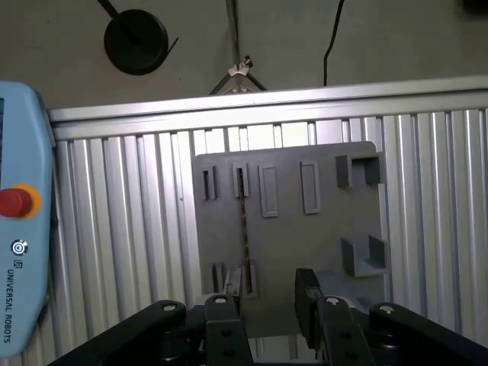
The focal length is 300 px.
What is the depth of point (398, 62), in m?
1.114
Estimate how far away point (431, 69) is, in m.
1.115
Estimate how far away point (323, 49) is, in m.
1.117
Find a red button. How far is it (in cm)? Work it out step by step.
Pixel: (16, 200)
Endpoints: (16, 188), (16, 216)
Size in pixels = 216 - 188 = 28 px
Physical size: about 2.8 cm
Depth = focal length * physical size / size in pixels = 300 * 2.8 / 28 = 30.0 cm
